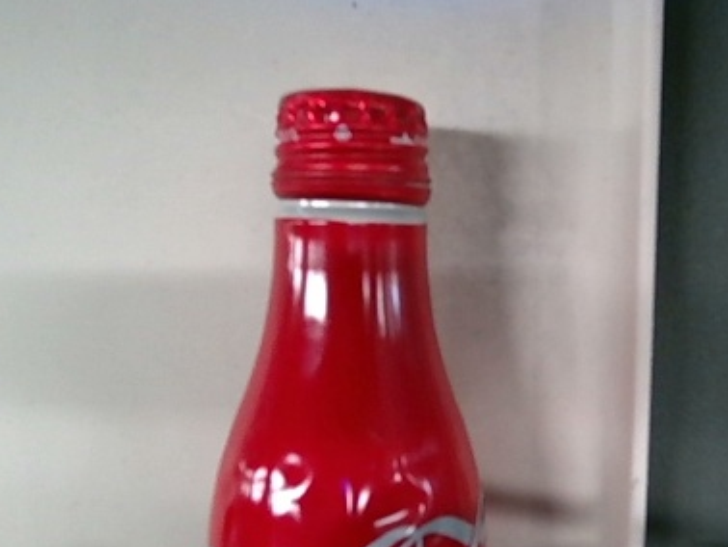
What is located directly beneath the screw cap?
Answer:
A pale grey ring is directly beneath the screw cap, around the neck.
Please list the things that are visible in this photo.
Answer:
A red bottle with a cap, a pale background surface and a dark area along the right edge are visible.
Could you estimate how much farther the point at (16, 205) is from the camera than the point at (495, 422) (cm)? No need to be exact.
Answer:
4
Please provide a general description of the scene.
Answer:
The photo shows the upper part of a shiny red bottle with a red screw cap and a pale ring beneath the cap. It is seen against a plain, pale surface on which faint shadows fall. A dark area runs along the right side of the view, and the bottom of the bottle is cut off by the frame.
